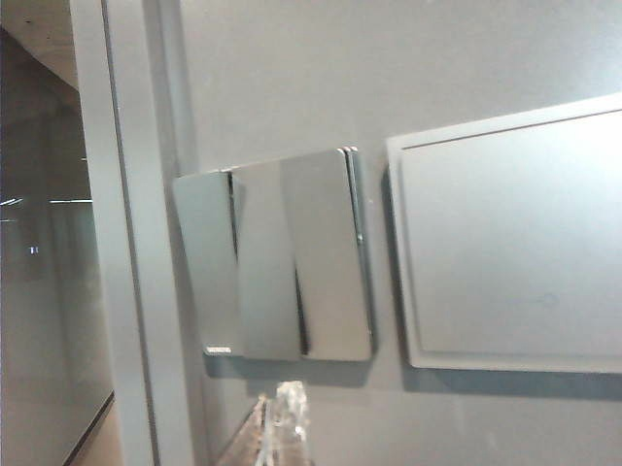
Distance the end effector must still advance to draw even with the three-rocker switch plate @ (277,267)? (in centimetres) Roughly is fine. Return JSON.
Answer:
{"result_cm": 8}
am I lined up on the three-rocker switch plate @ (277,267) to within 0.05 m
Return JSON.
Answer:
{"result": true}
